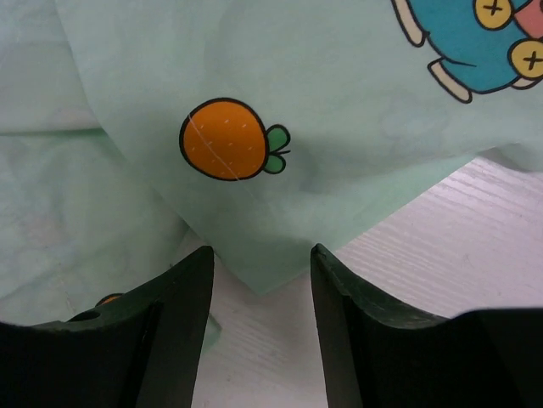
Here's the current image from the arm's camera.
Query: Give the 3D distance separating the point at column 125, row 220 and the point at column 401, row 133. Report lengths in inches.
Result: about 5 inches
Query: Determine the distance from the point at column 328, row 226 to the point at column 279, row 102. Report lengths in inches.
Result: about 2 inches
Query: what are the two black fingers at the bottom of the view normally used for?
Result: gripping and picking things up
Query: Along the viewing direction, how far away is the point at column 279, row 102 in inches?
Result: about 5 inches
Query: How far off is the point at column 328, row 226 from whoever took this picture in inches?
Result: about 6 inches
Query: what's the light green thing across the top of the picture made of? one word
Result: fabric
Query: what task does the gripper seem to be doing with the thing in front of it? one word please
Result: folding
